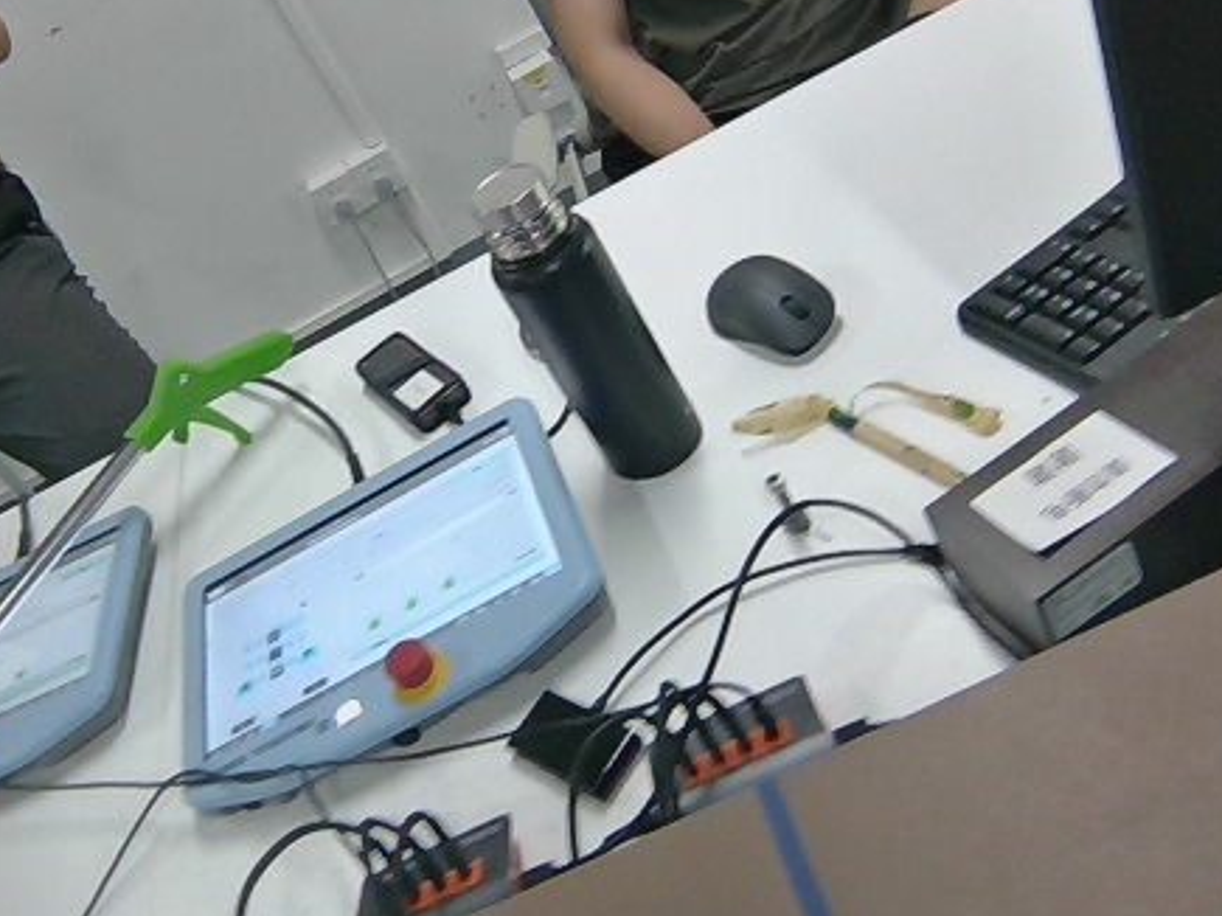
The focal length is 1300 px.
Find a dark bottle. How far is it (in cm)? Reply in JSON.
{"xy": [563, 288], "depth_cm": 77.1}
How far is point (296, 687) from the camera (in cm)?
82.7
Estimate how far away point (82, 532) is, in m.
1.084
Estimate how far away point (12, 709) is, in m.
0.954
